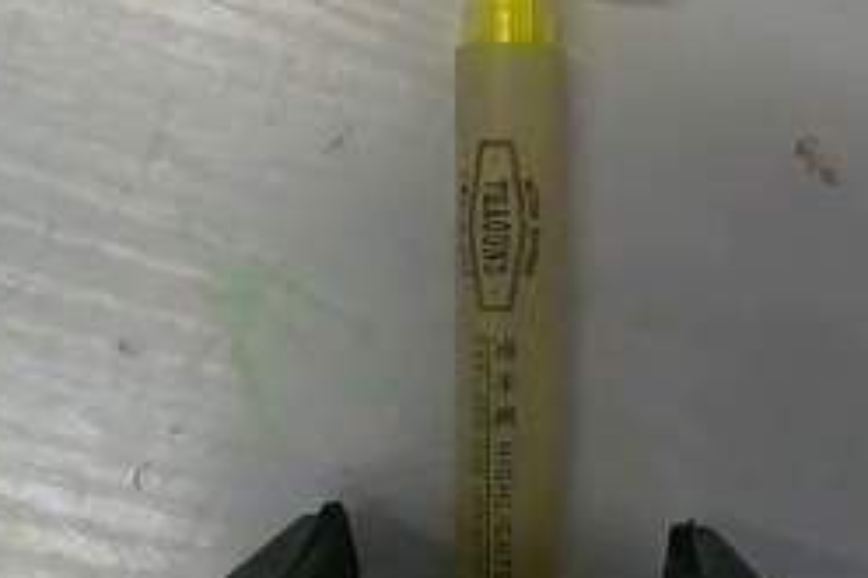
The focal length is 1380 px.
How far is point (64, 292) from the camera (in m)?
0.146
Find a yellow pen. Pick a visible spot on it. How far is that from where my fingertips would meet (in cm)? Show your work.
Where the fingertips would meet: pixel (507, 551), depth ≈ 14.9 cm
Yellow pen: pixel (509, 47), depth ≈ 13.9 cm
Ahead = object depth - fingertip depth = 13.9 - 14.9 = -1.0 cm
Right of the fingertips ≈ 0.1 cm
Down from the fingertips ≈ -5.2 cm
Straight-line distance = √(ahead² + right² + down²) = √((-1.0)² + 0.1² + (-5.2)²) = 5.3 cm
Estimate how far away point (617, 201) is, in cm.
15.0
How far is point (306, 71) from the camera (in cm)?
14.4
